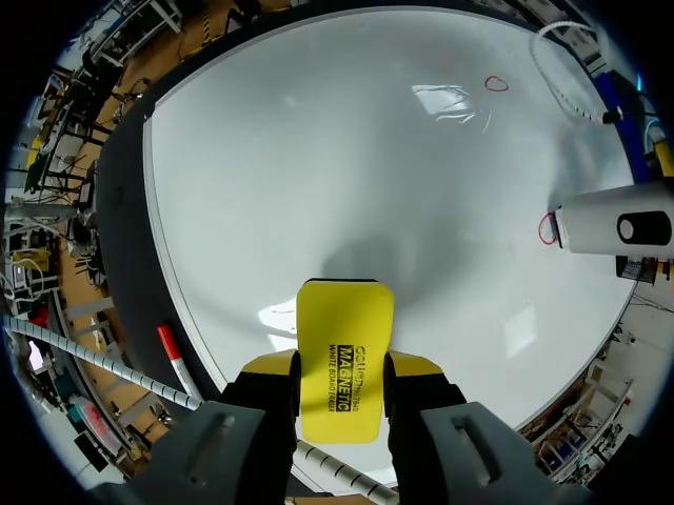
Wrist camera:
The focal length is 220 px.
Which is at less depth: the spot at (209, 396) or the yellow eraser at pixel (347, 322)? the yellow eraser at pixel (347, 322)
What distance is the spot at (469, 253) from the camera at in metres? 0.151 m
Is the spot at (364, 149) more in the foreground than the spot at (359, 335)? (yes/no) no
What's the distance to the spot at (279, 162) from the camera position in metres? 0.152 m
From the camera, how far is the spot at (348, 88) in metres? 0.145 m
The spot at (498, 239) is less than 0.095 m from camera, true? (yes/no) no
